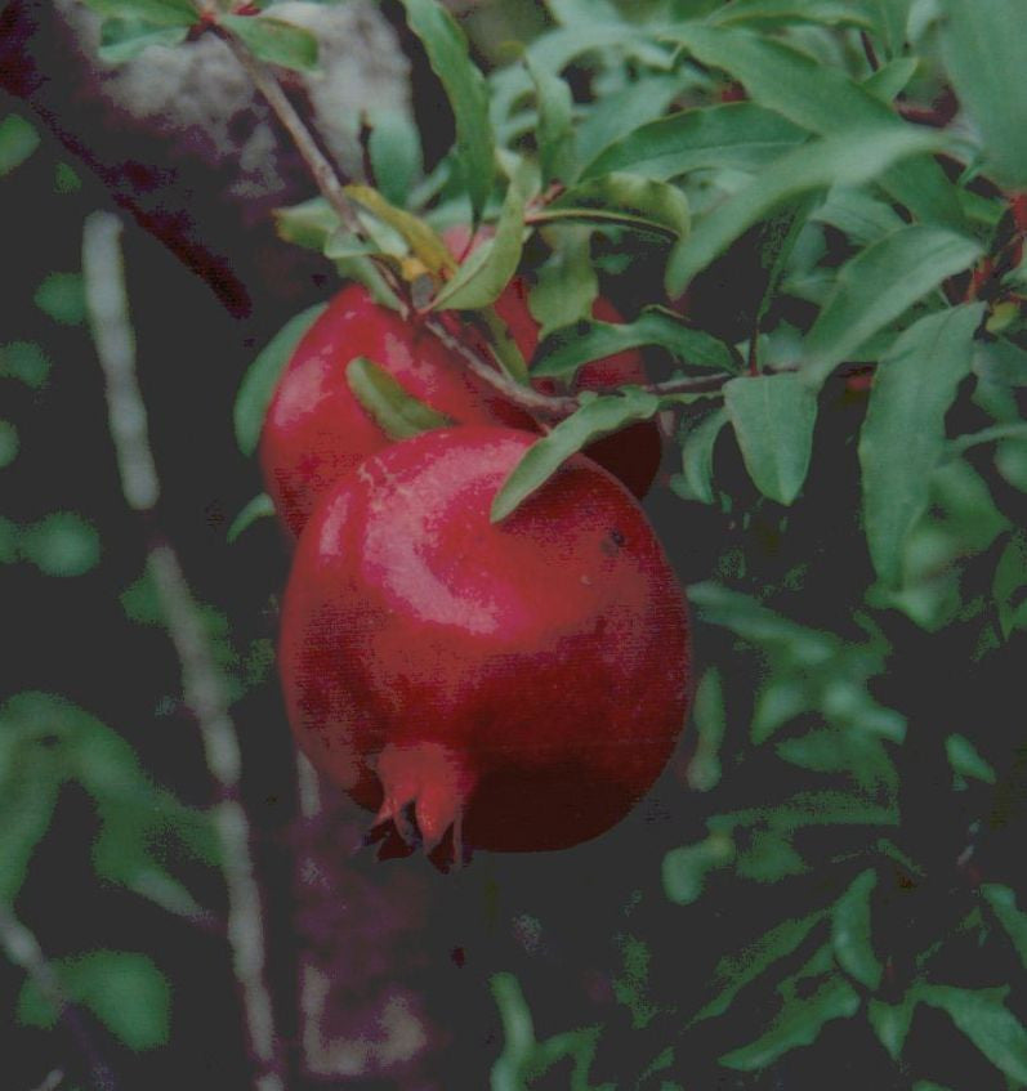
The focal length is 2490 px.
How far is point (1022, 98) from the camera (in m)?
0.47
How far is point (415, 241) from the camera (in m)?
0.57
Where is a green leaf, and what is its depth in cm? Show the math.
Location: (822, 108)
Opposite edges: (691, 23), (964, 219)
Size in the image = √((964 - 691)² + (219 - 23)²) = 336 px
Physical size ≈ 6.8 cm
Depth = focal length · physical size / size in the image = 2490 · 6.8 / 336 = 50.4 cm
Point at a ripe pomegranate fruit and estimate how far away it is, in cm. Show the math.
Location: (485, 647)
Opposite edges: (353, 473), (612, 825)
Size in the image = √((612 - 353)² + (825 - 473)²) = 437 px
Physical size ≈ 9.3 cm
Depth = focal length · physical size / size in the image = 2490 · 9.3 / 437 = 53.0 cm
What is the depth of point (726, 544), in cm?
69.6
